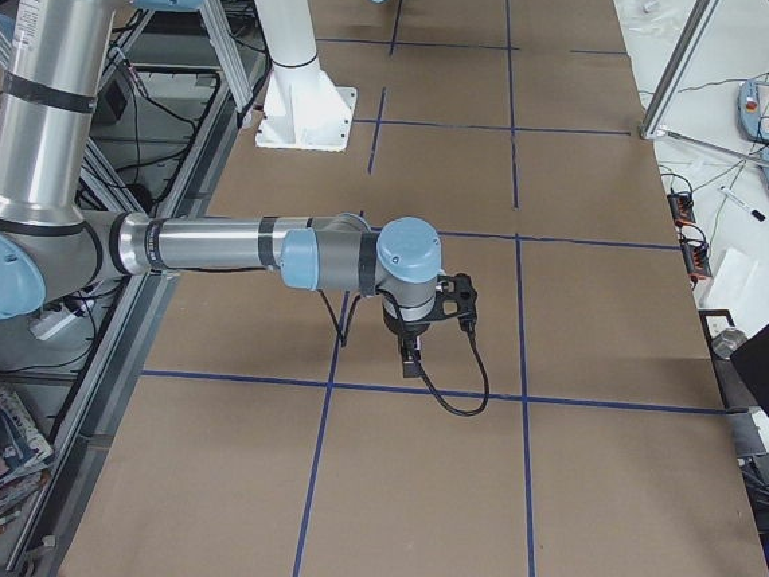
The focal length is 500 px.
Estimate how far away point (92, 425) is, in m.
1.79
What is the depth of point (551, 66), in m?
1.64
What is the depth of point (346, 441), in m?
0.96
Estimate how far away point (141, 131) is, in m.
2.53
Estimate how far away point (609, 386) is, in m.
1.02
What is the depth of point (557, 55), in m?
1.68
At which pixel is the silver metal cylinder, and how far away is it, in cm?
(723, 344), 108.0 cm
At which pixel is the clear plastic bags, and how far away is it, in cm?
(648, 16), 195.3 cm
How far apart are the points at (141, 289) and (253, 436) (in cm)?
135.4
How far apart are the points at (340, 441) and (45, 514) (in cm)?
132.5
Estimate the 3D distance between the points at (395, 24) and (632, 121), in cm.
88.9
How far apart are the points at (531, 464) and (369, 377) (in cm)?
35.9
